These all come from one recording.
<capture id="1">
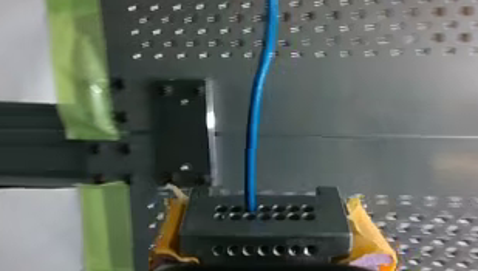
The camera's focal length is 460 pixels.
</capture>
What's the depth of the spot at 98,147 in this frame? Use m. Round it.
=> I'd say 0.44 m.
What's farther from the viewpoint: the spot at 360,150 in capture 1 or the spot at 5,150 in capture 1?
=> The spot at 5,150 in capture 1 is further away.
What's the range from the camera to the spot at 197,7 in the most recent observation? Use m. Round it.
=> Estimated at 0.40 m.
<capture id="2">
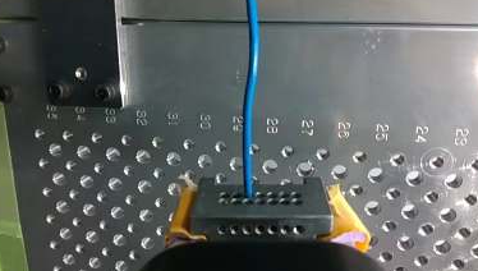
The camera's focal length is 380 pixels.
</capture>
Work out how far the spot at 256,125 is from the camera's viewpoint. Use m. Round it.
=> Looks like 0.22 m.
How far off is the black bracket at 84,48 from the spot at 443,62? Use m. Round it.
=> Estimated: 0.20 m.
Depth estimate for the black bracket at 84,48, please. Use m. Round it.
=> Its depth is about 0.23 m.
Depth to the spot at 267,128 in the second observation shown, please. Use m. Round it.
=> Roughly 0.22 m from the viewpoint.
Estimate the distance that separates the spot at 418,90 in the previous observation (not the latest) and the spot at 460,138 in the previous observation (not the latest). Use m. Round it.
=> Just about 0.05 m.
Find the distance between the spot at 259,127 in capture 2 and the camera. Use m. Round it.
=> Maybe 0.22 m.
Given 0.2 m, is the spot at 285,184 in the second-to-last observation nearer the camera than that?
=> no
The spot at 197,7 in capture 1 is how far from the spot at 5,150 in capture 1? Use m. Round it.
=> Around 0.24 m, point to point.
